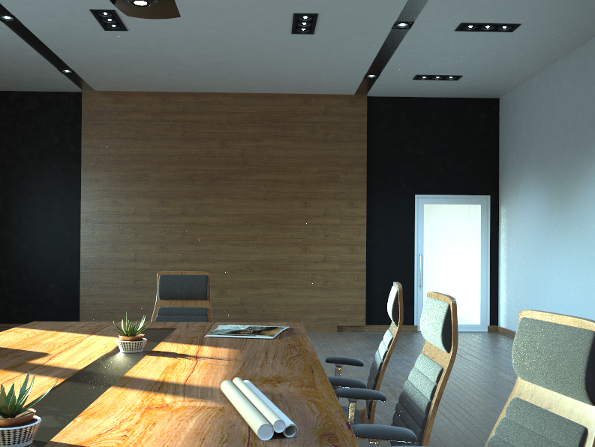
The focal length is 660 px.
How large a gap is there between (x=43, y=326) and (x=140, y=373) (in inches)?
71.2

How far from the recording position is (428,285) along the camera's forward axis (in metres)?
10.6

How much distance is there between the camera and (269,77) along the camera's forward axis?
9.44m

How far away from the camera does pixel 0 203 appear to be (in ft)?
33.7

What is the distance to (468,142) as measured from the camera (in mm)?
10646

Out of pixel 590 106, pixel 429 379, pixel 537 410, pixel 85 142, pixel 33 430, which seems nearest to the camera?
pixel 33 430

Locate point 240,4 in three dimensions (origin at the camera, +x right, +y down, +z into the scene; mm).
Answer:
(-567, -2171, 6652)

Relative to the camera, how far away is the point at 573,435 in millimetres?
1646

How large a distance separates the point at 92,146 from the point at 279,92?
9.87 ft

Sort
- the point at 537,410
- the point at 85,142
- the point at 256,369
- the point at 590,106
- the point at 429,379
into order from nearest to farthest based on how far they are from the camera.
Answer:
1. the point at 537,410
2. the point at 429,379
3. the point at 256,369
4. the point at 590,106
5. the point at 85,142

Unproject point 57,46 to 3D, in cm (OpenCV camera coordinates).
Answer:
(-290, -213, 804)

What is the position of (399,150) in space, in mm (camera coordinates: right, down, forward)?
(1615, -1150, 10589)

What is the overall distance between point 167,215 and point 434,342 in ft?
26.7

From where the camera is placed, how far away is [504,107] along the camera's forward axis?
10462mm

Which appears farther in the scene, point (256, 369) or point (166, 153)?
point (166, 153)

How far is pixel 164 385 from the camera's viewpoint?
2.38 meters

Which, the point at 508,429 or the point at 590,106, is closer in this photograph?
the point at 508,429

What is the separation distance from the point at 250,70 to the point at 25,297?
4.96 meters

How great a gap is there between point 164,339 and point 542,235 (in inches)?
264

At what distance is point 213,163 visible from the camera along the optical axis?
10.3 metres

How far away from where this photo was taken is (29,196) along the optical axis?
10290mm

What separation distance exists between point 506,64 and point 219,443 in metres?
8.10

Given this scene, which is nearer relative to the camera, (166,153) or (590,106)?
(590,106)
